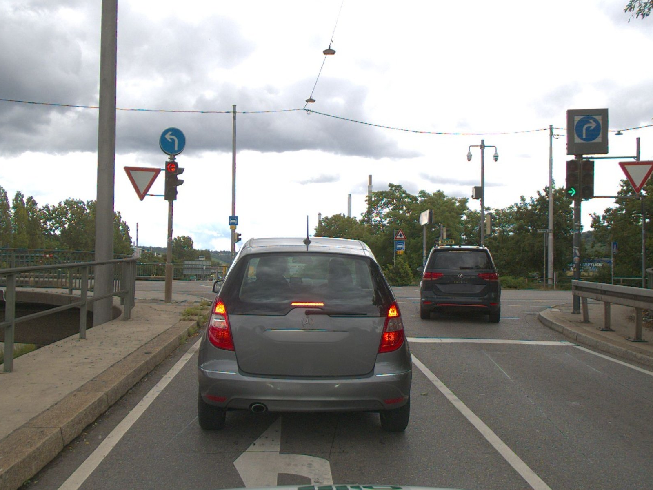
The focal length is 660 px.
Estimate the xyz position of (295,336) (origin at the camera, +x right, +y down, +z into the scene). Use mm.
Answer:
(-229, 639, 4850)

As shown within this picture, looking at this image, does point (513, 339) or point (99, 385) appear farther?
point (513, 339)

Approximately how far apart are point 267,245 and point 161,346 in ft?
12.7

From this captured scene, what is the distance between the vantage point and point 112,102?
37.6 ft

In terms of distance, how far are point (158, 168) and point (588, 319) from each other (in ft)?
32.5

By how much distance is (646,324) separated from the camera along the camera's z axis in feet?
42.2

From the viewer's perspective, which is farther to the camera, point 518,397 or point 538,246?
point 538,246

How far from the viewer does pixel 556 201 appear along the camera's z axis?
1964 inches

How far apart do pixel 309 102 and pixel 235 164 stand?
14.5m

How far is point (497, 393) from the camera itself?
282 inches

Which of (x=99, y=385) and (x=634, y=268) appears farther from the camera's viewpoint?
(x=634, y=268)

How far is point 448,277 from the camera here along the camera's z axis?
13966 mm

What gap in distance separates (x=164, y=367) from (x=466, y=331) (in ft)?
20.8

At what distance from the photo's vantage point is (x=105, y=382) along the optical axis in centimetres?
627

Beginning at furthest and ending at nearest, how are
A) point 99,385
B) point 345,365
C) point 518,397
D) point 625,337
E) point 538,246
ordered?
point 538,246
point 625,337
point 518,397
point 99,385
point 345,365

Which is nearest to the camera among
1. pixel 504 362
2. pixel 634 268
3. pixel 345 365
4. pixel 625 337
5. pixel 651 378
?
pixel 345 365

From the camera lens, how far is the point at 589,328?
39.7 ft

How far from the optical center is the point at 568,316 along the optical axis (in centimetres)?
1450

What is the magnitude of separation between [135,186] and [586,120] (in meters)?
10.6

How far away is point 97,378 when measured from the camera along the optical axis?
6447 mm

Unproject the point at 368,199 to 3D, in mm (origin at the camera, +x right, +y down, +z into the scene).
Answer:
(4851, -5056, 76795)

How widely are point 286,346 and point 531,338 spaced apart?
782 centimetres

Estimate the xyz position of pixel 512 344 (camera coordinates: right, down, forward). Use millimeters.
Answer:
(3075, 1556, 10945)
